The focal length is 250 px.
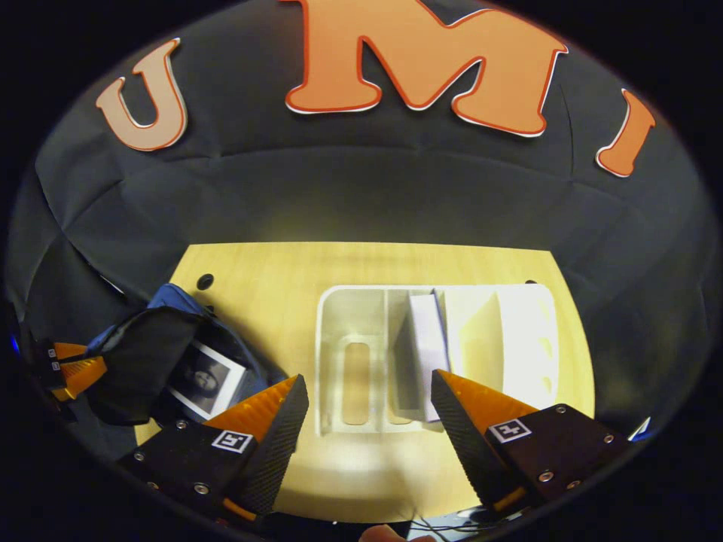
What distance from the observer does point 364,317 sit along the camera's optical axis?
39.4 centimetres

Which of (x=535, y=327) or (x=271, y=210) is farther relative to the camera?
(x=271, y=210)

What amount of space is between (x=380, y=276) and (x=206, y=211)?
17.72 inches

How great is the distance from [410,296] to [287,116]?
326mm

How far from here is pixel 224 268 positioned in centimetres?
58.7

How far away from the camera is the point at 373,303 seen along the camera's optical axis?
0.355 meters

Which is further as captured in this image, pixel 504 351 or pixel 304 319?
pixel 304 319

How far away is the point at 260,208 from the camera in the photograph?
484 millimetres

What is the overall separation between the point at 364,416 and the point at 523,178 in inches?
22.74

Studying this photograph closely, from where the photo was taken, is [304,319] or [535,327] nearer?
[535,327]

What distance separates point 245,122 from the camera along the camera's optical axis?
264mm

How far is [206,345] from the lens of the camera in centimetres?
39.4

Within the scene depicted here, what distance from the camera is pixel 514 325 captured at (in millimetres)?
292

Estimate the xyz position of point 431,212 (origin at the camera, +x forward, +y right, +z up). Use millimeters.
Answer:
(475, 145, 138)

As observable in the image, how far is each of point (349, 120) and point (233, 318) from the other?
512mm

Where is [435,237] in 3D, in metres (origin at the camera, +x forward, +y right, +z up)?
(0.571, 0.183, 0.094)

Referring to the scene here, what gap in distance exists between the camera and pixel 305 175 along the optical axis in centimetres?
39.1

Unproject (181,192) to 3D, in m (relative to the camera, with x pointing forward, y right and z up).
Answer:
(0.378, -0.377, 0.192)

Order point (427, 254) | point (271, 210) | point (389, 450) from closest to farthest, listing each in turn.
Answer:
point (389, 450), point (271, 210), point (427, 254)

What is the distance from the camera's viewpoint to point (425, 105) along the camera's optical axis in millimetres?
237

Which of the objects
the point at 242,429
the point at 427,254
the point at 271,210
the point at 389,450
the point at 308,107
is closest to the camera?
the point at 242,429

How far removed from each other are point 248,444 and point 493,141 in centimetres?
44.5

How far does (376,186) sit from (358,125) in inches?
5.65
